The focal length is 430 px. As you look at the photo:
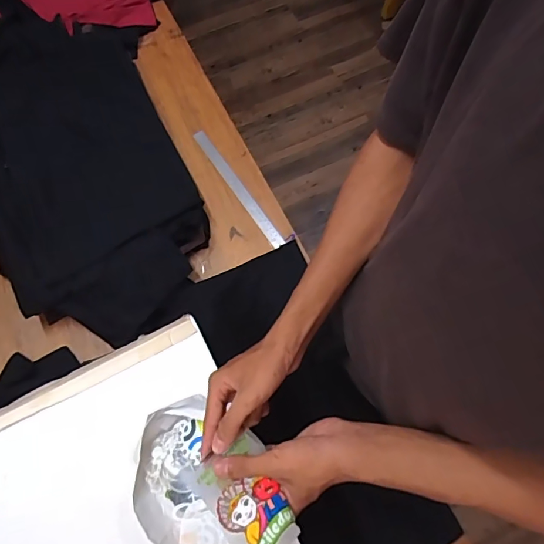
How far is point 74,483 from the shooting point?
0.60m

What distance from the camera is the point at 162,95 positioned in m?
0.93

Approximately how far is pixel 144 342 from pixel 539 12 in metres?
0.58

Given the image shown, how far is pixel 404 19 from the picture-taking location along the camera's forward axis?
392 millimetres

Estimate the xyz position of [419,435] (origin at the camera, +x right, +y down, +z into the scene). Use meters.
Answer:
(0.139, 0.153, 0.437)

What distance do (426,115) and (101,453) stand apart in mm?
587

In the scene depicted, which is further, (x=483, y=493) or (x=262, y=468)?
(x=262, y=468)

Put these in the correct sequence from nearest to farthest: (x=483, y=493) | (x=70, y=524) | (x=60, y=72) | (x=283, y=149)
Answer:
(x=483, y=493) < (x=70, y=524) < (x=60, y=72) < (x=283, y=149)

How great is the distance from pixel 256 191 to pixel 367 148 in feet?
1.48

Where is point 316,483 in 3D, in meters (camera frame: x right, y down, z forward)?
(0.041, 0.202, 0.443)

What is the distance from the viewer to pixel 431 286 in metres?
0.32

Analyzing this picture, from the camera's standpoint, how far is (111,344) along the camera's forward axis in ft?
2.54

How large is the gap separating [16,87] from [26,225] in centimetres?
31.7

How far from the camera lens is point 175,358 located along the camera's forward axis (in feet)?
2.07

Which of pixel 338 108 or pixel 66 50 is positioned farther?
pixel 338 108

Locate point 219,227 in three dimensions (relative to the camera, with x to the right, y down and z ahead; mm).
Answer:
(-108, -95, 863)

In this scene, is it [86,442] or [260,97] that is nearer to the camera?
[86,442]

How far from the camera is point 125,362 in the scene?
0.62 m

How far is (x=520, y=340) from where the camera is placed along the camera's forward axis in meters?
0.26

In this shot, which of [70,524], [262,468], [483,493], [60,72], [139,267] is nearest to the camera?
[483,493]

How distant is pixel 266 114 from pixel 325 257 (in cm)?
151.0

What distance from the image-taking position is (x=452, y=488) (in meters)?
0.41

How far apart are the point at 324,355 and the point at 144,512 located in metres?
0.29
